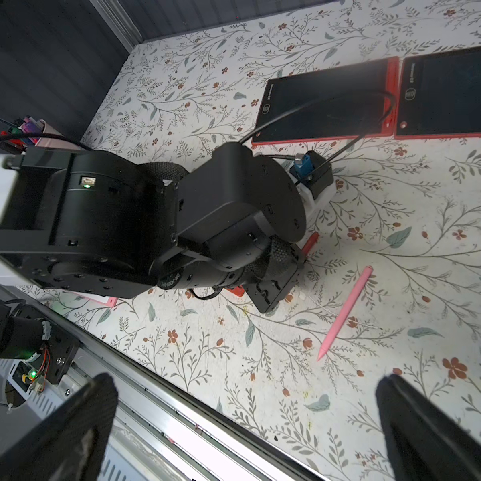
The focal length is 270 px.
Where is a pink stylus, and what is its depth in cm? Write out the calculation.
Pixel: (357, 289)
Opposite edges: (317, 360), (371, 266)
Size in pixels = √((371 − 317)² + (360 − 266)²) = 108 px
Actual size ≈ 12.1 cm
Distance = focal length × actual size / size in pixels = 270 × 12.1 / 108 = 30.2 cm
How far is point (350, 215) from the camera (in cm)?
35.9
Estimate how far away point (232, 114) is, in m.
0.519
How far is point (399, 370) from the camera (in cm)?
27.7
